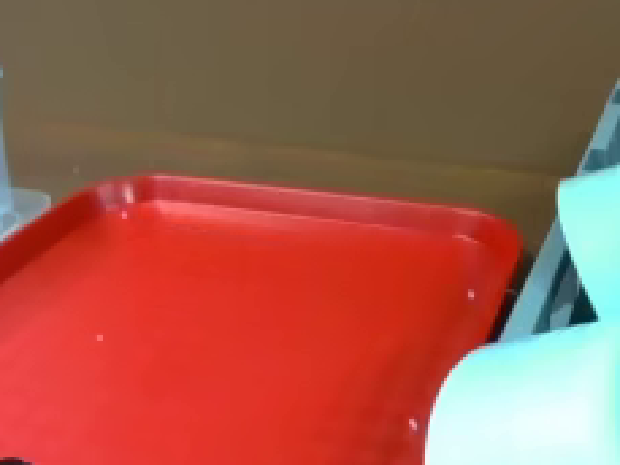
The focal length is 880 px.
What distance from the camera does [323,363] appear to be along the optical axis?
439 millimetres

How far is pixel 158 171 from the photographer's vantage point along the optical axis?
2.227 feet

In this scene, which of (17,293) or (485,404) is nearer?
(485,404)

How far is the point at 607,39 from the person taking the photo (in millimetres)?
561

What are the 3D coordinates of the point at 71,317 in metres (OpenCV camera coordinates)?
(-0.124, 0.045, 0.503)

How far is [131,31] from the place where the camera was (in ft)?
2.355

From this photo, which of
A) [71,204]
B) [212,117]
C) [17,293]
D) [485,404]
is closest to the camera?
[485,404]

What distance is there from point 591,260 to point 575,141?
1.124 ft

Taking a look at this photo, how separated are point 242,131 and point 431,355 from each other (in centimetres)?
33.5

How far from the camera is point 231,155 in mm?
698

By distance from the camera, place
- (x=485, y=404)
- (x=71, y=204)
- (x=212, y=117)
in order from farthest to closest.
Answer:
1. (x=212, y=117)
2. (x=71, y=204)
3. (x=485, y=404)

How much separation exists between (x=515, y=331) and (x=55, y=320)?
0.975ft

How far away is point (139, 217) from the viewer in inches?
23.83

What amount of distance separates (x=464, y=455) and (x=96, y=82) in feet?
1.999

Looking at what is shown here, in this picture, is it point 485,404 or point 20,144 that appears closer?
point 485,404

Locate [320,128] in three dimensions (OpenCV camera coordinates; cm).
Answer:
(1.1, -8.1, 68.7)

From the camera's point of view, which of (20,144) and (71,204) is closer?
(71,204)

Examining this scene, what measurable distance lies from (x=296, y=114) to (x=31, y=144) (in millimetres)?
217

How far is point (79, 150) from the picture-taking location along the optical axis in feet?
2.376

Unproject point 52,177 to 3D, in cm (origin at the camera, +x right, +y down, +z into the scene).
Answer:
(-18.3, -4.2, 68.2)

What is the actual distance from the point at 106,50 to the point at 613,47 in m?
0.403

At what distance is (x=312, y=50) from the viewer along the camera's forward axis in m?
0.659

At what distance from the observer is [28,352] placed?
0.478 meters
